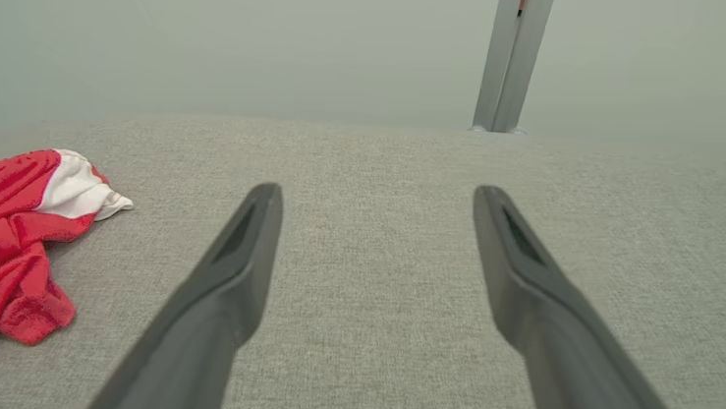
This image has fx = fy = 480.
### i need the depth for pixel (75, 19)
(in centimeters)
66.0 centimeters from the camera.

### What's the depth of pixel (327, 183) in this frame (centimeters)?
That's 34.3 centimeters.

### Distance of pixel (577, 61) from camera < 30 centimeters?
No

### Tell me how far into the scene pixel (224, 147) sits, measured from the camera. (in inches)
Pixel (224, 147) sits about 15.1 inches away.

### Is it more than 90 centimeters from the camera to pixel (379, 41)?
No

